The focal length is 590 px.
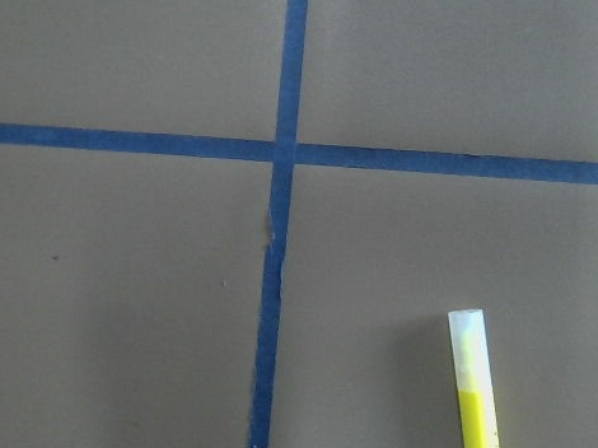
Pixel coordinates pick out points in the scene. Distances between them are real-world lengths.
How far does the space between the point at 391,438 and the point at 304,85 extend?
6.89 inches

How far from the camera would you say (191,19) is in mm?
295

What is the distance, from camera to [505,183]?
277 millimetres

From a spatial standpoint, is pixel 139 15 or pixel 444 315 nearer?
pixel 444 315

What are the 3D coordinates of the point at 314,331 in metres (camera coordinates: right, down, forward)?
(0.008, 0.052, 0.283)

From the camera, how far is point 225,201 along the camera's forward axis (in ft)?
0.951

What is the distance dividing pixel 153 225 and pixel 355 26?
0.138 m

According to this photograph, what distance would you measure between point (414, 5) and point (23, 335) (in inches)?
9.91

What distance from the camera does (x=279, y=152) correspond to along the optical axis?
0.288 m

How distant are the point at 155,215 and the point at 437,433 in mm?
173

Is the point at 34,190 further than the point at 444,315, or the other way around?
the point at 34,190

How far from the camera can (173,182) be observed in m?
0.293

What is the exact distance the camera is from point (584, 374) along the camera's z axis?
0.885ft

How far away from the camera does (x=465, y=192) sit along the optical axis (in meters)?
0.278

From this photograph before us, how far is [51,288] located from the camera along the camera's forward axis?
297 mm

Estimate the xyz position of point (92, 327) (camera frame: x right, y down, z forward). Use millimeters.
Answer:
(-103, 52, 295)

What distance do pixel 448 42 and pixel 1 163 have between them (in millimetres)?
229

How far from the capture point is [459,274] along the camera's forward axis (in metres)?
0.277

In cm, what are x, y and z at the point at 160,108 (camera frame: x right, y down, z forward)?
(-6.8, -5.7, 29.5)

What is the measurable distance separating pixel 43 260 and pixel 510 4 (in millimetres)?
259
